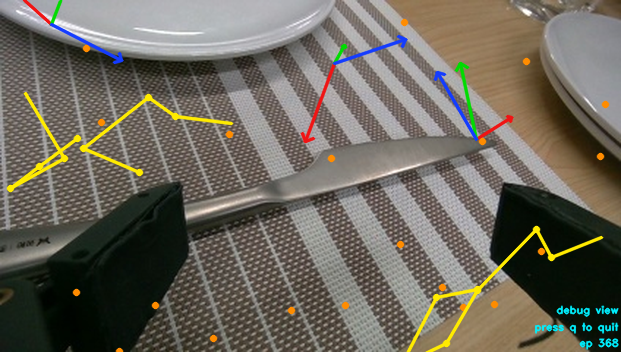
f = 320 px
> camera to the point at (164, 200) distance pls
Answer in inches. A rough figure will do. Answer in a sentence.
In camera coordinates, the point at (164, 200) has a depth of 3 inches.
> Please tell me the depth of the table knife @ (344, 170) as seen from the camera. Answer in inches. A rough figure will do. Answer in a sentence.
Judging by eye, the table knife @ (344, 170) is 5 inches from the camera.
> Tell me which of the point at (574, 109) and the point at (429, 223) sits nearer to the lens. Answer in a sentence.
Out of the point at (574, 109) and the point at (429, 223), closest to the camera is the point at (429, 223).
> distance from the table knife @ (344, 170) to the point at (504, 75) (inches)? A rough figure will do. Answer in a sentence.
distance from the table knife @ (344, 170) to the point at (504, 75) is roughly 7 inches
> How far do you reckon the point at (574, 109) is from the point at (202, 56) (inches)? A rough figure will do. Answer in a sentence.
The distance from the point at (574, 109) to the point at (202, 56) is 8 inches.
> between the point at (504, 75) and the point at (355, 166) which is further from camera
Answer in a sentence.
In this photo, of the point at (504, 75) and the point at (355, 166), the more distant one is the point at (504, 75).
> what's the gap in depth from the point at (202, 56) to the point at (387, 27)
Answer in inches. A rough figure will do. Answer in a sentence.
The camera's distance to the point at (387, 27) is greater than its distance to the point at (202, 56) by 3 inches.
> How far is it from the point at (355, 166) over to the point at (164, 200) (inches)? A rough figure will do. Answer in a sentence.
The segment joining the point at (355, 166) and the point at (164, 200) has a length of 3 inches.
